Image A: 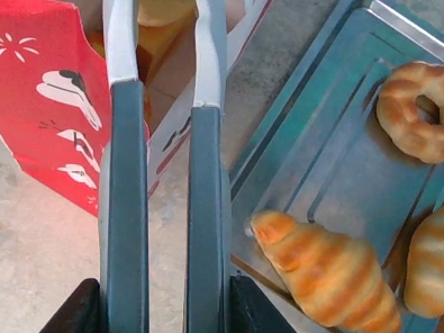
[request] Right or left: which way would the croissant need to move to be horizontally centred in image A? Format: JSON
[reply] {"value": "left"}
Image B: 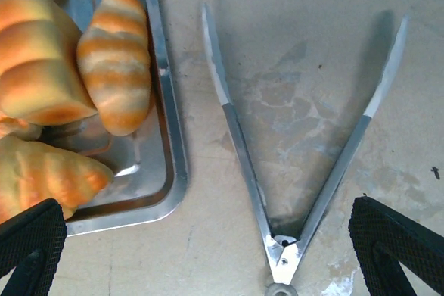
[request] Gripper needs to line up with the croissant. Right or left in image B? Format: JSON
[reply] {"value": "left"}
